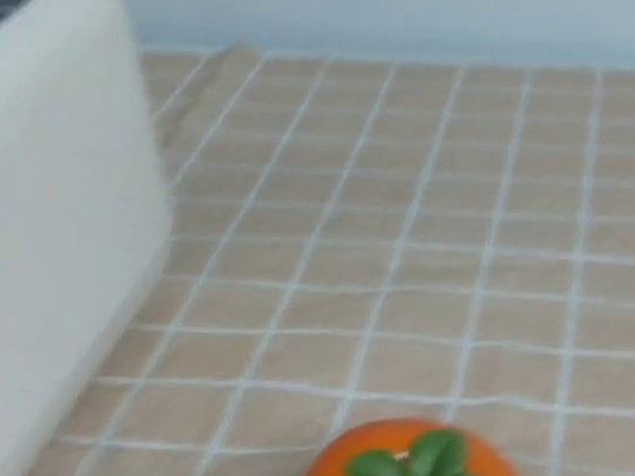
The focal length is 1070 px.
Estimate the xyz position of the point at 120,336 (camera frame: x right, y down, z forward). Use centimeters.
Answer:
(-8.8, 4.5, 50.3)

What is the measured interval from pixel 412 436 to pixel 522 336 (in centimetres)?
15.3

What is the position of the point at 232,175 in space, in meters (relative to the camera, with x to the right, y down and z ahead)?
(-0.051, -0.038, 0.677)

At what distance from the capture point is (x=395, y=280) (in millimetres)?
560

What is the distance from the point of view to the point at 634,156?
0.647m

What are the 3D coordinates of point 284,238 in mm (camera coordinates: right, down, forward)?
(-18, 0, 607)

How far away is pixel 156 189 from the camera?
0.520 metres

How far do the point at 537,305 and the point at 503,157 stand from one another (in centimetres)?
15.7

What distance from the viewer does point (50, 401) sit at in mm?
439

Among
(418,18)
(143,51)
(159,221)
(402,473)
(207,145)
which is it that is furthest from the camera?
(143,51)

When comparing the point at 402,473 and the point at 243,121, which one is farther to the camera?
the point at 243,121

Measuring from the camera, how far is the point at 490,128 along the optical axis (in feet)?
2.278

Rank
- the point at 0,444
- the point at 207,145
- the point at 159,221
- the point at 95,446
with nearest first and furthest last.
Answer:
the point at 0,444
the point at 95,446
the point at 159,221
the point at 207,145

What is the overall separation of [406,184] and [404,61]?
0.608 feet

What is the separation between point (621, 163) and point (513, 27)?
0.175 metres

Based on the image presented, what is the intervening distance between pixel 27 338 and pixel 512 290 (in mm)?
239

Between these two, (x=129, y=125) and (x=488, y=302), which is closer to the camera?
(x=129, y=125)

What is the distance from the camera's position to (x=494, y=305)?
0.532 m

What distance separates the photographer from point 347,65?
803 millimetres

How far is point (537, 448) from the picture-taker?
443 millimetres

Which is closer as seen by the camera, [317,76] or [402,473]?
[402,473]

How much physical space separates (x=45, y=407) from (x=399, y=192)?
10.62 inches

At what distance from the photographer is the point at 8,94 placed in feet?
1.311
